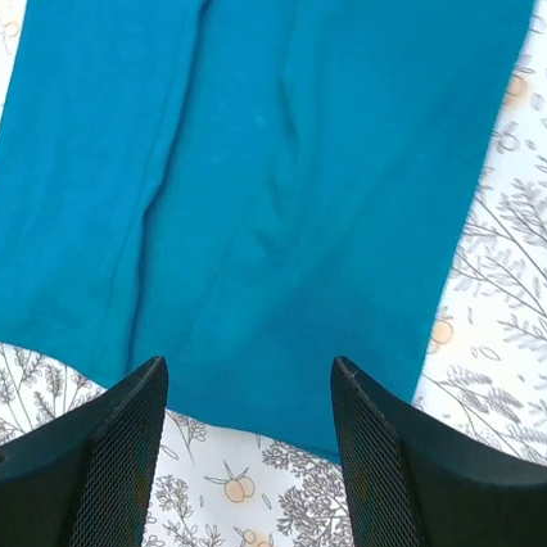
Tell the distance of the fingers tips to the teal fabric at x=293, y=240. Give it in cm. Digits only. 9.5
